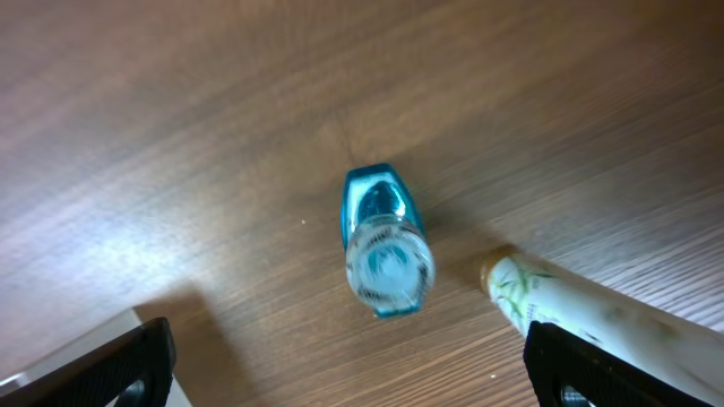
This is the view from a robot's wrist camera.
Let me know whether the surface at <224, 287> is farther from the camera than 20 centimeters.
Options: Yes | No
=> Yes
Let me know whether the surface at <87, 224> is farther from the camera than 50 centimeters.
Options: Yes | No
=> No
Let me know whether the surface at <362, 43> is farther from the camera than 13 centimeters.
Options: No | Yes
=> Yes
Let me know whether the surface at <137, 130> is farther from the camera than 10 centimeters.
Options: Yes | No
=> Yes
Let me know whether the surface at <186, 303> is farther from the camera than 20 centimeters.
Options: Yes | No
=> Yes
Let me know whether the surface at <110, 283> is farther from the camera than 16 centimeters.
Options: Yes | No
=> Yes
